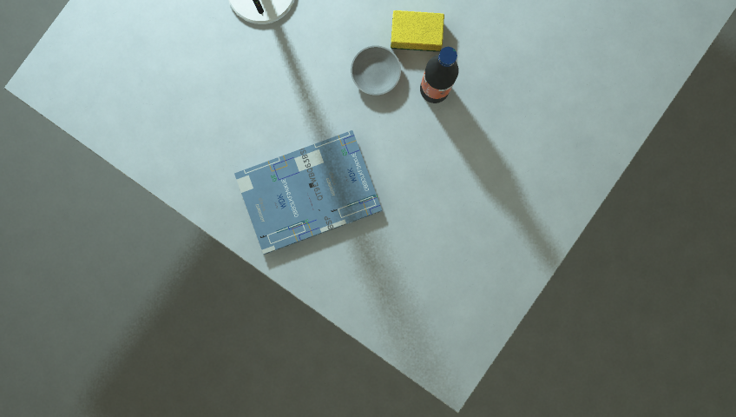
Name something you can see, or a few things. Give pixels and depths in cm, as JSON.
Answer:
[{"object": "sponge", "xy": [417, 30], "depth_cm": 130.4}, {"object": "book", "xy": [308, 192], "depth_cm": 130.7}]

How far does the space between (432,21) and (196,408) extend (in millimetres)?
1370

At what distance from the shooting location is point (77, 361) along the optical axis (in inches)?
79.62

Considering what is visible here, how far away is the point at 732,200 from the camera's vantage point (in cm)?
204.6

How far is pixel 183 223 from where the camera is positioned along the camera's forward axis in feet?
6.71

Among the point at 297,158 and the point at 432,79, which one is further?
the point at 297,158

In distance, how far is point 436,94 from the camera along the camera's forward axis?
1.26 m

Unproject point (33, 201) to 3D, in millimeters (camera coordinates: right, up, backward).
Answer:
(-1037, 20, -2052)

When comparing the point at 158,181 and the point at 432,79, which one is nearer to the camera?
the point at 432,79

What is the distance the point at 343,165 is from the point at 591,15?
591 millimetres

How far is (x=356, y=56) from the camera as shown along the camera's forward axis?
51.84 inches

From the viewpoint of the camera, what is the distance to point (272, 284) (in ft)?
6.68

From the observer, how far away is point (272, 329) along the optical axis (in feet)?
6.65

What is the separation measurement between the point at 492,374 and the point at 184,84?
4.142 ft

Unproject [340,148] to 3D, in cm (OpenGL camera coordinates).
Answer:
(-5.4, 11.8, -131.2)

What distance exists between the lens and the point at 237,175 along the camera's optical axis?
1309 millimetres

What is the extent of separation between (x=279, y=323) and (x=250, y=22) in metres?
1.00
